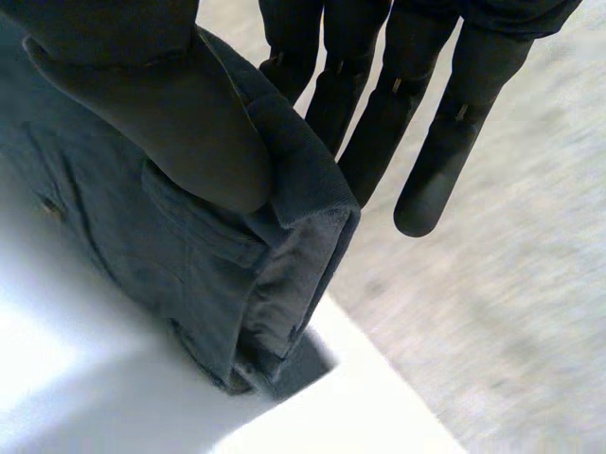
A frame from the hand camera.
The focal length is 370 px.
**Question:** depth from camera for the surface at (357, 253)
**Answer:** 57.5 cm.

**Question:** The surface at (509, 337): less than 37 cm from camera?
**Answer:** No.

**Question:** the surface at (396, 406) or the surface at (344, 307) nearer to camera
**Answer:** The surface at (396, 406).

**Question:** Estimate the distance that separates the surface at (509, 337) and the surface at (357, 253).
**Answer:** 23.4 cm.

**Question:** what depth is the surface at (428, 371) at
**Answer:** 53.2 cm.

